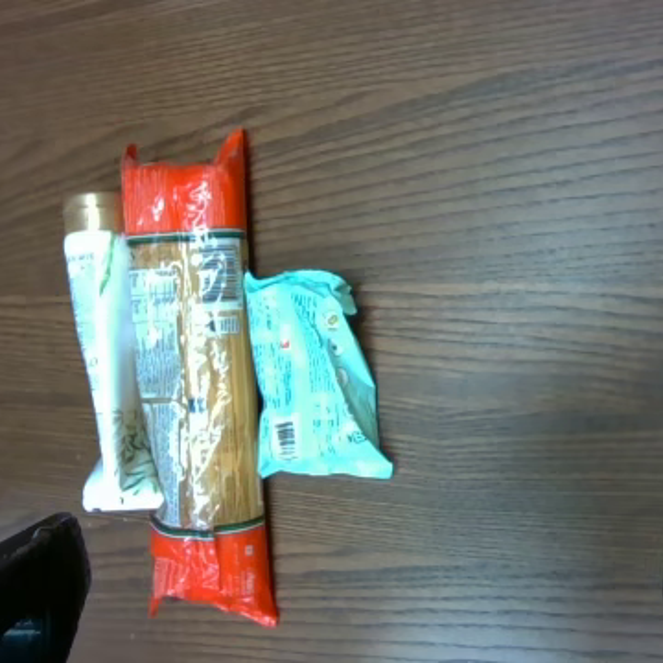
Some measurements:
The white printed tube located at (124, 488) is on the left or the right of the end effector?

The answer is left.

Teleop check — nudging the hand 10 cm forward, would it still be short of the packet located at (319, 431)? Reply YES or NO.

YES

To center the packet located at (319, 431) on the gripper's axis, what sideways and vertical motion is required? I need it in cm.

The in-plane displacement from the gripper axis to the packet located at (319, 431) amounts to 3.4 cm left and 13.1 cm down.

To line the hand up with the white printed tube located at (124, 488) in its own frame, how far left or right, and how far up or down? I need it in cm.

The gripper should go 15.8 cm left and 17.4 cm down.

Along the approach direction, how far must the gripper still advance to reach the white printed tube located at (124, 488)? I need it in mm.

224 mm ahead.

